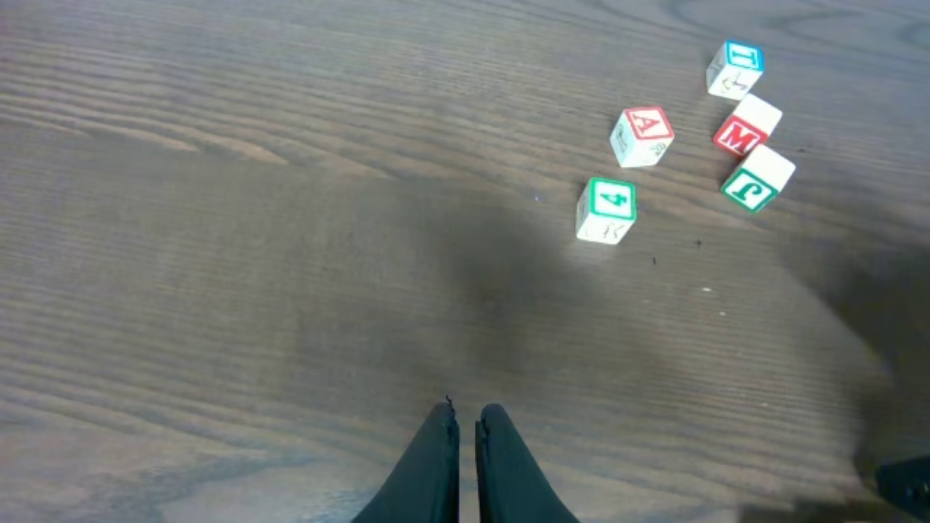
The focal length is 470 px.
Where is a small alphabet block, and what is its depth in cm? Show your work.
Position in the image: (641, 135)
Edge pixels: (610, 139), (672, 134)
Apparent size = √((672 − 610)² + (139 − 134)²) = 62 px
Actual size ≈ 4.3 cm
Distance from the camera = focal length × actual size ÷ apparent size = 470 × 4.3 ÷ 62 = 32.6 cm
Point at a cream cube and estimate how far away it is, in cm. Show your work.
Position in the image: (605, 211)
Edge pixels: (601, 241), (611, 181)
Apparent size = √((611 − 601)² + (241 − 181)²) = 61 px
Actual size ≈ 4.0 cm
Distance from the camera = focal length × actual size ÷ apparent size = 470 × 4.0 ÷ 61 = 30.8 cm
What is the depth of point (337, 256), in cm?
29.7
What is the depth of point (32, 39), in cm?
35.4
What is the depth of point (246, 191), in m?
0.312
